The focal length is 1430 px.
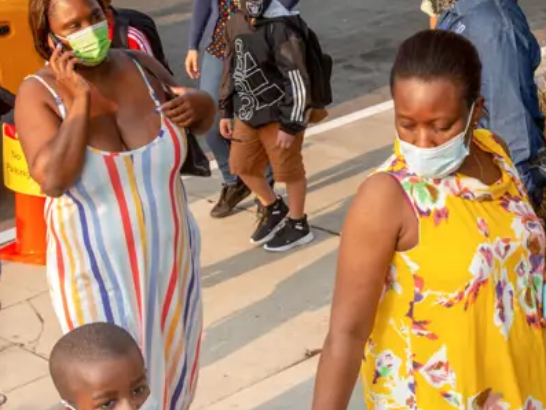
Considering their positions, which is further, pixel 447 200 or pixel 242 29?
pixel 242 29

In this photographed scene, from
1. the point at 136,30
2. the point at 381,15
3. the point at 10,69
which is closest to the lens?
the point at 136,30

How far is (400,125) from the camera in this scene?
11.2ft

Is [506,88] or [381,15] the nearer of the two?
[506,88]

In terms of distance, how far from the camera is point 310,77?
721 cm

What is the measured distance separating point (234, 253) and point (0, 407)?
1.89 metres

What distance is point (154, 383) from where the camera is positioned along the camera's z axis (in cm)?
450

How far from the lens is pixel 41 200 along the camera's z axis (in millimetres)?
7479

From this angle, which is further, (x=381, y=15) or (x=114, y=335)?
(x=381, y=15)

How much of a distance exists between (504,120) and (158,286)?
1.45 m

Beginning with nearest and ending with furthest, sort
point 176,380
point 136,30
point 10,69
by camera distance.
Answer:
point 176,380
point 136,30
point 10,69

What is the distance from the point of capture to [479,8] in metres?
5.15

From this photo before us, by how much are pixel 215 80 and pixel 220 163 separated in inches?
25.4

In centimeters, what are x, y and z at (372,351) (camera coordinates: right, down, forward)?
(24, 36, 350)

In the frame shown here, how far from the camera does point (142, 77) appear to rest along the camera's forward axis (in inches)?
183

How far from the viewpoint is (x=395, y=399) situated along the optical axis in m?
3.47

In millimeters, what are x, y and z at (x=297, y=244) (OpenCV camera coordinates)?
(132, 209, 7638)

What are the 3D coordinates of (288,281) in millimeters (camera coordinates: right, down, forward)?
(77, 384, 7232)

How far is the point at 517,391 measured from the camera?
342 centimetres

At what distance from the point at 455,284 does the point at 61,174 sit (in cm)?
140

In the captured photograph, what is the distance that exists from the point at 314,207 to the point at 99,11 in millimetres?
3909

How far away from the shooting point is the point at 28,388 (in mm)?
6322

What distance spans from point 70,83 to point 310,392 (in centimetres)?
219
